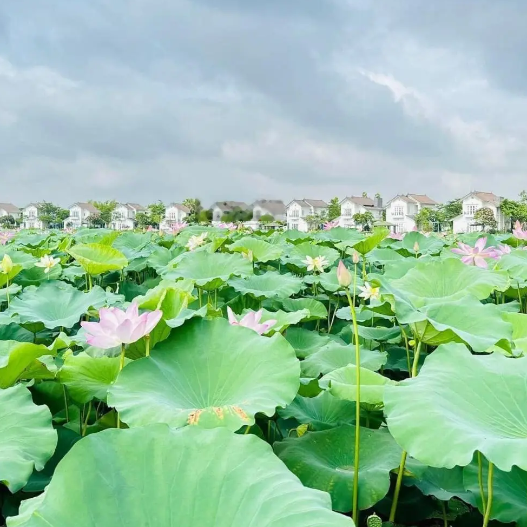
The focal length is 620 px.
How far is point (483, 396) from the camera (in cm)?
162.6
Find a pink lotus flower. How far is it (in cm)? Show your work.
Position in the image: (119, 327)
Endpoints: (86, 334), (161, 316)
Size in the image = √((161 - 86)² + (334 - 316)²) = 77 px
True size ≈ 21.6 cm
Distance from the camera = focal length · true size / size in the image = 620 · 21.6 / 77 = 173.9 cm
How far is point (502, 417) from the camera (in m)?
1.577
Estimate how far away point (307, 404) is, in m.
2.053
